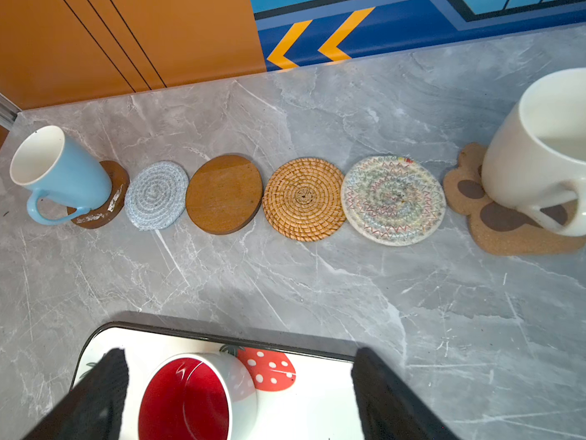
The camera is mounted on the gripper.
how far away is the red-inside mug near (187,410) from the camera in this shot
A. 22.4 in B. 11.0 in
=> B
How far back from the lens is the surface at (263,91)?
A. 32.7 in B. 17.1 in C. 9.0 in D. 62.3 in
=> B
Seen from the camera, which is farther off, the surface at (385,35) or the surface at (441,190)?
A. the surface at (385,35) B. the surface at (441,190)
=> A
i need the depth for the surface at (521,158)
A. 49.6 in B. 10.1 in C. 29.1 in D. 17.1 in
=> B
Would you say the surface at (18,329) is behind the surface at (156,370), depth-wise, from the camera's view?
A. No B. Yes
=> B
Find the depth of the surface at (377,140).
A. 22.6 in B. 9.8 in C. 14.9 in D. 6.5 in
=> C
Work out how far the surface at (263,91) is from the red-inside mug near (187,410).
A. 8.0 in B. 16.0 in
=> B
